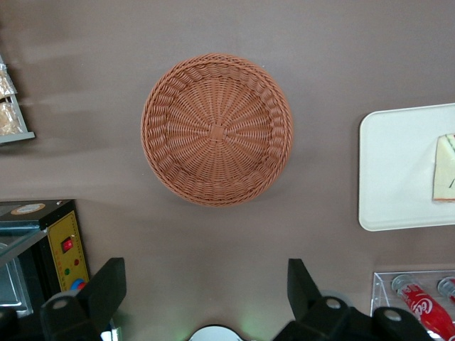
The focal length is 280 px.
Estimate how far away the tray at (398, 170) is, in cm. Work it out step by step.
Real size ≈ 26.8 cm
Edges: (406, 108), (406, 228)
Size in pixels = 228 - 108 = 120 px
Distance = focal length × real size / size in pixels = 280 × 26.8 / 120 = 62.5 cm
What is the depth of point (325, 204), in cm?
61.8
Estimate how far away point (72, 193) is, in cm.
63.6
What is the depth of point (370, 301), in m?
0.679
